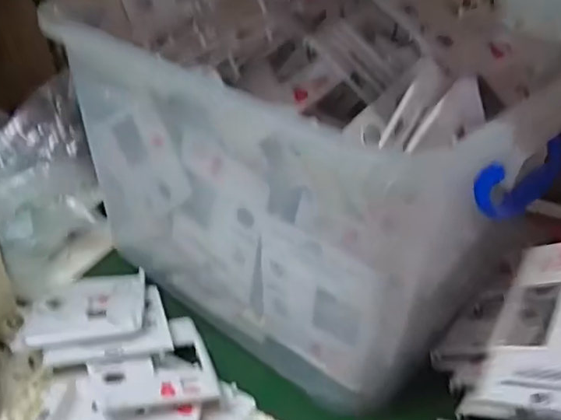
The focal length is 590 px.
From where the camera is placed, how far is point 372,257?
46.4 centimetres

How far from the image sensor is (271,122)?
0.491 metres

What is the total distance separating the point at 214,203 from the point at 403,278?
0.191 metres

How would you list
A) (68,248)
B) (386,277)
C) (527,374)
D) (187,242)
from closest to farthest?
1. (527,374)
2. (386,277)
3. (187,242)
4. (68,248)

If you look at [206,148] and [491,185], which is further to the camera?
[206,148]

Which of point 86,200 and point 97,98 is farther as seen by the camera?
point 86,200

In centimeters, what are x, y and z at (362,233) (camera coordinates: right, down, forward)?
(6.5, 1.9, 46.4)

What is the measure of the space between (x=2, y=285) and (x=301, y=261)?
1.116 feet

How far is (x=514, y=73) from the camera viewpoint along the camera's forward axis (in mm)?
559

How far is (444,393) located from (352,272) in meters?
0.199

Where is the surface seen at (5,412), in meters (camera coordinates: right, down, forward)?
(-0.243, 0.180, 0.540)

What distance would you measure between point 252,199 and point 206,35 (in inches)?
6.94

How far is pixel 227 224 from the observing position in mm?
552

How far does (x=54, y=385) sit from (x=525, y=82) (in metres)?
0.537

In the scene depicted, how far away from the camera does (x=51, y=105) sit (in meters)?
0.780

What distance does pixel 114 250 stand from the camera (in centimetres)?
78.7

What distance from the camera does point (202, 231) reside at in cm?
58.7

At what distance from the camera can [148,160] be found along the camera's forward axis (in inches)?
23.19

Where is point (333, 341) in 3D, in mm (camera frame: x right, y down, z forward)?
(48, 119, 531)

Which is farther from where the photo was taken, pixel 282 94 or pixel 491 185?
pixel 282 94

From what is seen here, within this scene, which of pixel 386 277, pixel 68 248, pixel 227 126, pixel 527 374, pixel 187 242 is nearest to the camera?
pixel 527 374

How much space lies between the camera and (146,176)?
608 mm

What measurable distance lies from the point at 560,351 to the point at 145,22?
0.518 metres
